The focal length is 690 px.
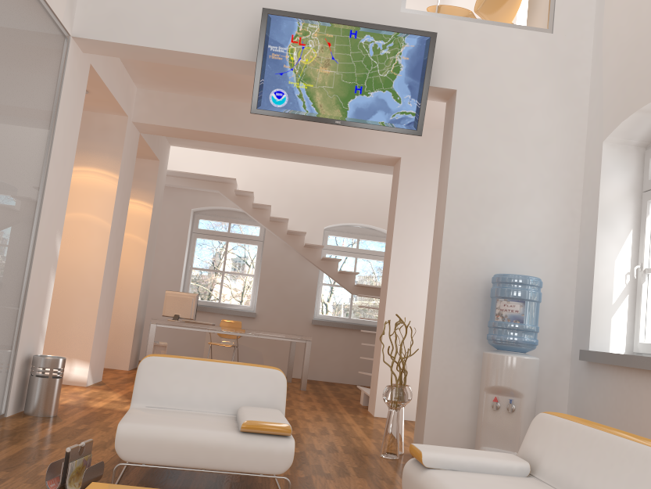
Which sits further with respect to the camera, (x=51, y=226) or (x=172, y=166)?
(x=172, y=166)

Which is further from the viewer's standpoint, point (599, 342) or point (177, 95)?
point (177, 95)

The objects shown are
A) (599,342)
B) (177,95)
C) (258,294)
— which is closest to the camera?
(599,342)

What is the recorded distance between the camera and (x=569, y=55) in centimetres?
582

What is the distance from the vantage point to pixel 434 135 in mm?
8199

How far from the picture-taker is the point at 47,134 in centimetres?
531

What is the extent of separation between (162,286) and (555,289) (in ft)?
24.9

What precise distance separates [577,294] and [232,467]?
10.8 feet

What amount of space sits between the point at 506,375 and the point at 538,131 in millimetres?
2047

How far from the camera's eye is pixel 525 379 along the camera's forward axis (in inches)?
199

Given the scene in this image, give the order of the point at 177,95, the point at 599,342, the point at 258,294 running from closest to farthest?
the point at 599,342 → the point at 177,95 → the point at 258,294

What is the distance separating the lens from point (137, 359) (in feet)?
33.4

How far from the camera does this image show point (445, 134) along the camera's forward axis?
5951 mm

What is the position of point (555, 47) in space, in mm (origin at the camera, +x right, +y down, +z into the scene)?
(1930, -1655, 5817)

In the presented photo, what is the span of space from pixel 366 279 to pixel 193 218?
3.87m

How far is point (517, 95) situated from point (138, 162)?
235 inches

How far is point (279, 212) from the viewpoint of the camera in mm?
11938

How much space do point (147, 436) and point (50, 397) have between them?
227 centimetres

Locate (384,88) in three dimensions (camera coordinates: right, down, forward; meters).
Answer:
(0.47, -1.24, 5.51)

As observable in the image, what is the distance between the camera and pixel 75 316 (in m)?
7.47

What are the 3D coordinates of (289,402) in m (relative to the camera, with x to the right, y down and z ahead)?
(-0.42, 1.85, 8.17)

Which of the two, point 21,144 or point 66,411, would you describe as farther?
point 66,411

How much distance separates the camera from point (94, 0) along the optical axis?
5.55m
